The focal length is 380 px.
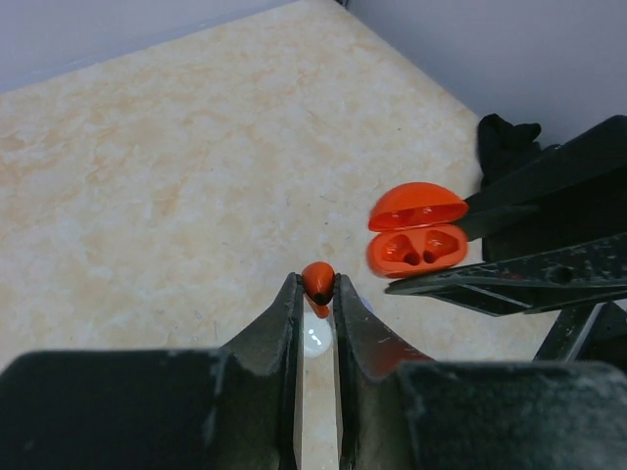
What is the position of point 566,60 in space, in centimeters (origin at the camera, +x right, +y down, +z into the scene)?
(39.8, -28.1, 60.6)

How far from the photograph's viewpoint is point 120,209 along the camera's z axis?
44.5 cm

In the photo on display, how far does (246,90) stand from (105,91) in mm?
196

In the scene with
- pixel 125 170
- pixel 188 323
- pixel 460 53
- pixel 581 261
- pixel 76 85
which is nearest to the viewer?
pixel 581 261

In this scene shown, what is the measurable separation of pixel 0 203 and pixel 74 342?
0.18m

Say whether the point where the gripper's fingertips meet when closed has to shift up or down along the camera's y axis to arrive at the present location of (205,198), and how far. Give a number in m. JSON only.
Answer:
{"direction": "up", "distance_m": 0.066}

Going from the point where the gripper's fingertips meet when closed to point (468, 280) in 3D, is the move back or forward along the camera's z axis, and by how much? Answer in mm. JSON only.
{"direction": "forward", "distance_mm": 34}

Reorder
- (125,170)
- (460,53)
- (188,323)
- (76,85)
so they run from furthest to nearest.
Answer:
(460,53), (76,85), (125,170), (188,323)

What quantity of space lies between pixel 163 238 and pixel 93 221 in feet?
0.26

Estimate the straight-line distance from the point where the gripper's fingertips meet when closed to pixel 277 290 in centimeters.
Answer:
30.1

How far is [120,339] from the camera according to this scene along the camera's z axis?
0.38 metres

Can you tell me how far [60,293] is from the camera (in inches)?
15.13

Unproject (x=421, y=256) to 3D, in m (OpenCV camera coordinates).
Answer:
(0.049, 0.010, 0.182)

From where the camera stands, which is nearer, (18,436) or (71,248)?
(18,436)

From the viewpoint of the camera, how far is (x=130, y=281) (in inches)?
16.02

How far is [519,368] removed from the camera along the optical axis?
0.111 ft

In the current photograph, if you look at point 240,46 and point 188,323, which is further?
point 240,46

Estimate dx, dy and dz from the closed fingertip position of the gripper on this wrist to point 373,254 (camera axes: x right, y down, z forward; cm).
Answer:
(2.5, -1.0, 3.2)

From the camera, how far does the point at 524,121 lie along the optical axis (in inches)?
27.65

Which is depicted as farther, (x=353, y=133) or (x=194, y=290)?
(x=353, y=133)

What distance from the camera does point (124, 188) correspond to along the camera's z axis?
459 millimetres

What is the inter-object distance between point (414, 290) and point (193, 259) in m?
0.31

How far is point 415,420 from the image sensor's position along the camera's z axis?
36mm

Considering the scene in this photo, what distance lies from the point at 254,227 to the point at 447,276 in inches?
12.76

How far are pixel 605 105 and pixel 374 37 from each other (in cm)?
41.8

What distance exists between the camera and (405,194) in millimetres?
175

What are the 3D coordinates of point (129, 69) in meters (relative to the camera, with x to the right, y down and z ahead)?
(-0.276, -0.244, 0.555)
